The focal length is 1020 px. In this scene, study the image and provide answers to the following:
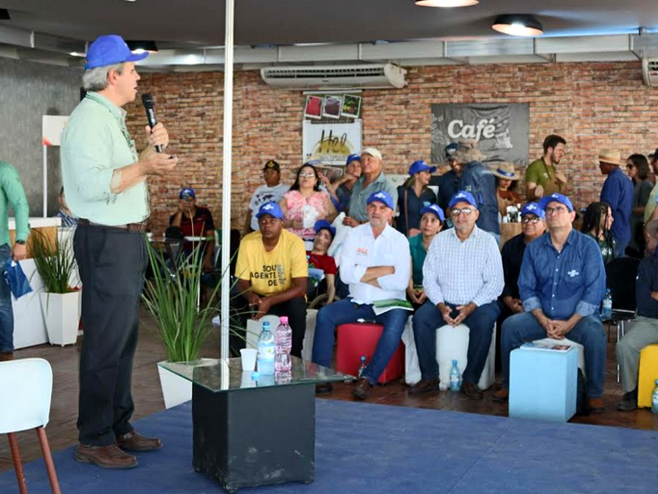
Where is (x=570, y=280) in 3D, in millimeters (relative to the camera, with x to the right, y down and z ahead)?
(1462, 204, 6183)

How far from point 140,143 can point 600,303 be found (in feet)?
33.6

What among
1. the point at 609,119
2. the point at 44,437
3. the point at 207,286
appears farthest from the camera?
the point at 609,119

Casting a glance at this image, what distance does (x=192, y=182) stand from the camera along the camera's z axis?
48.2 feet

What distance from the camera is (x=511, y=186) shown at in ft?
39.6

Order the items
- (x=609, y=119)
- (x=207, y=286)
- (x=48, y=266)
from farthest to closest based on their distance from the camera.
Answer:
(x=609, y=119) > (x=207, y=286) > (x=48, y=266)

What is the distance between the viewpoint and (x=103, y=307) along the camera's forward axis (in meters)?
4.06

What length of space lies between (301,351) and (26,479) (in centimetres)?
298

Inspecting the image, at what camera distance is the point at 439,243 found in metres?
6.71

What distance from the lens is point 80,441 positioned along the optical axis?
4.22 meters

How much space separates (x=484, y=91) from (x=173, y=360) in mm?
8322

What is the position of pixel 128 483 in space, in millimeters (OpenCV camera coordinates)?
(-788, 931, 4000)

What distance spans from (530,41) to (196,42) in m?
3.56

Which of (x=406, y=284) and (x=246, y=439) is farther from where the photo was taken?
(x=406, y=284)

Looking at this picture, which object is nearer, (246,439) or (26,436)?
(246,439)

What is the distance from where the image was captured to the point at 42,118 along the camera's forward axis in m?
11.9

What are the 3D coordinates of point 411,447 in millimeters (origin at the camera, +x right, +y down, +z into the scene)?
(378, 919, 4672)

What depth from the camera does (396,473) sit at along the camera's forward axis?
4.24 metres

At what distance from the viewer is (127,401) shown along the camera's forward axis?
14.3ft

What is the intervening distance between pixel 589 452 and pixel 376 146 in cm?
895

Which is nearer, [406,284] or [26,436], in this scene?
[26,436]

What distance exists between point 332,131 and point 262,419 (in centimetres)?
994

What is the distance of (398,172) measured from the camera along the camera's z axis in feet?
43.5
